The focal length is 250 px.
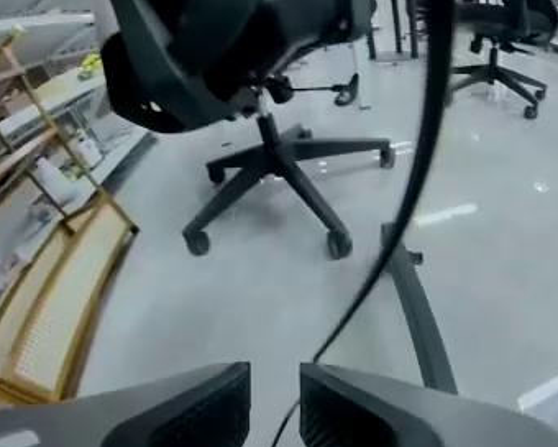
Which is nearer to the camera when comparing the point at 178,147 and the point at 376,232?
the point at 376,232

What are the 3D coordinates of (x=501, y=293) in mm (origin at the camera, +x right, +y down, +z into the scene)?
(412, 122, 358)

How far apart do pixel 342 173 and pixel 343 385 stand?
73.5 centimetres

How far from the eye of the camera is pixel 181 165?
3.950ft

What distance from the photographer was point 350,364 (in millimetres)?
357

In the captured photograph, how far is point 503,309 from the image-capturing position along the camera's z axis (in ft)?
1.102

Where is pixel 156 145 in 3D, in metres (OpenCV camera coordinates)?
(-0.885, -0.577, 1.667)

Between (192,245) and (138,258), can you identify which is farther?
(138,258)

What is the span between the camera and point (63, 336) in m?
0.437

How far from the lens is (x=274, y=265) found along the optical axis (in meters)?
0.560

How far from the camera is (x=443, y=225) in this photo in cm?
51.0

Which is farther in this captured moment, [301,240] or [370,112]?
[370,112]

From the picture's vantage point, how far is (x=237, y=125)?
4.640 feet

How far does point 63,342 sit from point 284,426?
532mm

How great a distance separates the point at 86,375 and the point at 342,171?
0.909 m

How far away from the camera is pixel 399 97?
3.787 ft

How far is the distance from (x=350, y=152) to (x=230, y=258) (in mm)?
440
